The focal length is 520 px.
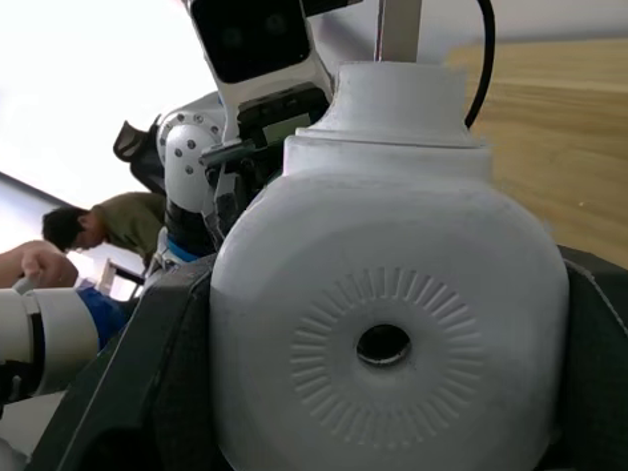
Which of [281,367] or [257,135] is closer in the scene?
[281,367]

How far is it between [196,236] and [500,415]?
0.29 metres

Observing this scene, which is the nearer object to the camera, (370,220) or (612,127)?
(370,220)

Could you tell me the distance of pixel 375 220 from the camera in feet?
0.25

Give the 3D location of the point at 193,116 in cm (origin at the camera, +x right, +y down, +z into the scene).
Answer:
(-6.9, -6.8, 29.7)

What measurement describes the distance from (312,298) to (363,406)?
19 millimetres

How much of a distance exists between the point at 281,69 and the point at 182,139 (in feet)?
0.37

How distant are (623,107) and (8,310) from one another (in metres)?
0.47

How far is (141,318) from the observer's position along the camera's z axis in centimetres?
7.5

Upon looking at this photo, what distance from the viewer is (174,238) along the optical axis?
356 mm

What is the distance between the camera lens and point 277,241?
77 millimetres

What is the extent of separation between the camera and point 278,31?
0.20 meters

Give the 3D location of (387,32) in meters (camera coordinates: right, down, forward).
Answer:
(0.014, -0.037, 0.093)

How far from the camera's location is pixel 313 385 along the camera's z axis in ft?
0.27

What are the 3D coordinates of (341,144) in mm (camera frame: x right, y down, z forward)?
(4, -15, 83)

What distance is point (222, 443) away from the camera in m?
0.09

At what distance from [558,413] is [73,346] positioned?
305mm

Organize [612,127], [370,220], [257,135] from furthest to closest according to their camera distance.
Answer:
[612,127], [257,135], [370,220]

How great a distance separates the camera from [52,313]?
1.058 feet

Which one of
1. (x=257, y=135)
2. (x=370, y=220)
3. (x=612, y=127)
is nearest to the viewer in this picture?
(x=370, y=220)

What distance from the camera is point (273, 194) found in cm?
8.1

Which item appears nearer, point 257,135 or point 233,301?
point 233,301

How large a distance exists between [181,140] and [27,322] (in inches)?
5.51
